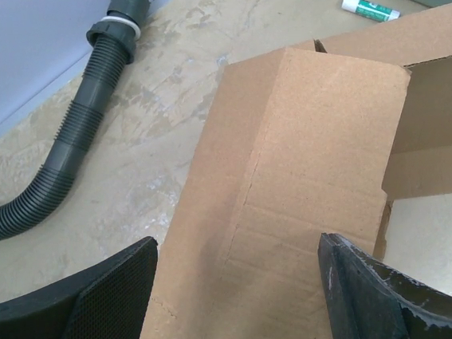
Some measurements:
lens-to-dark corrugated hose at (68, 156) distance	46 cm
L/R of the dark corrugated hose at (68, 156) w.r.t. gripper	left
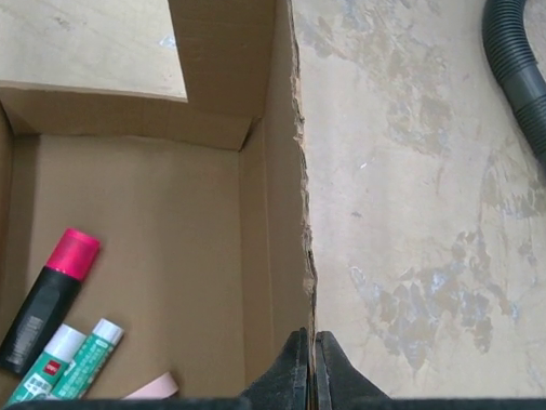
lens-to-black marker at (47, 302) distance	33 cm
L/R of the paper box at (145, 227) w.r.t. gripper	left
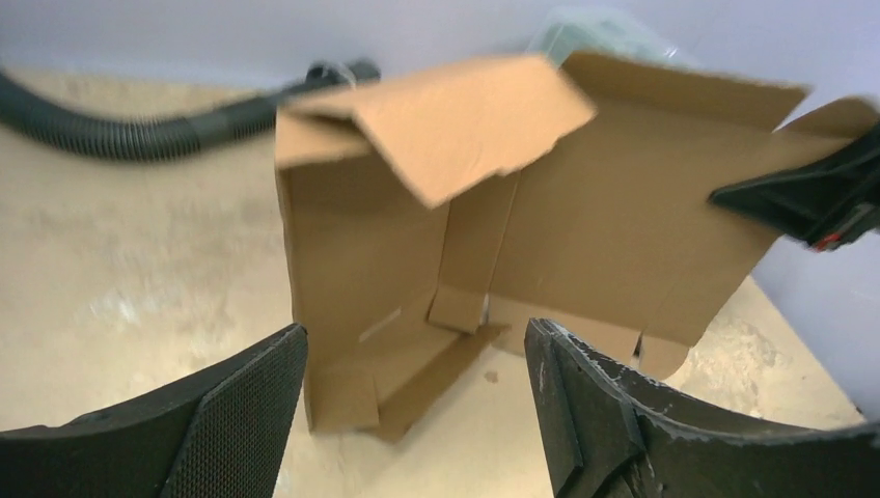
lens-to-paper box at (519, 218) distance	45 cm
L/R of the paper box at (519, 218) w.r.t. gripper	right
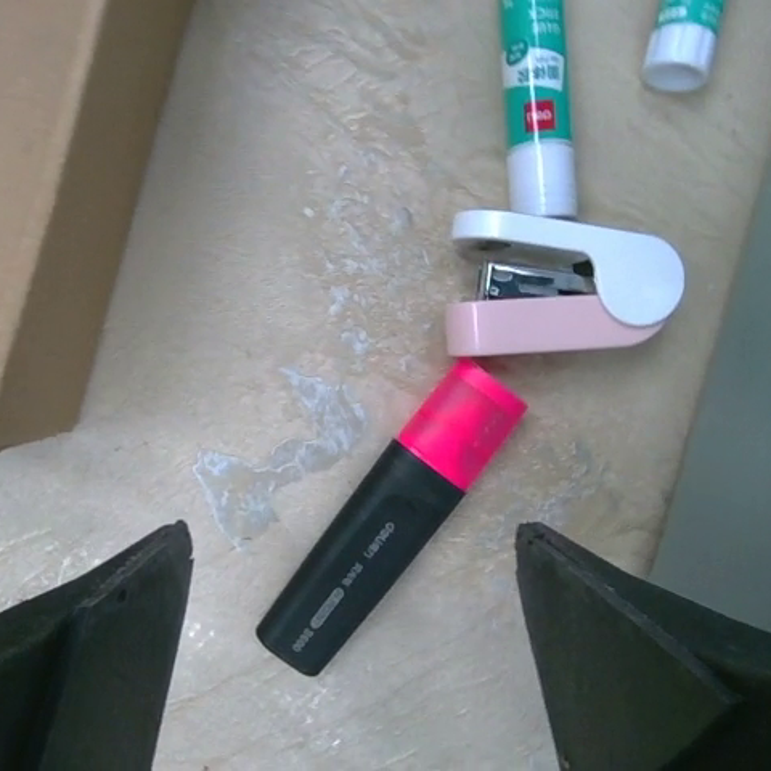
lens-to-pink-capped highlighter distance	21 cm
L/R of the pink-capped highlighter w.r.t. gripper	right
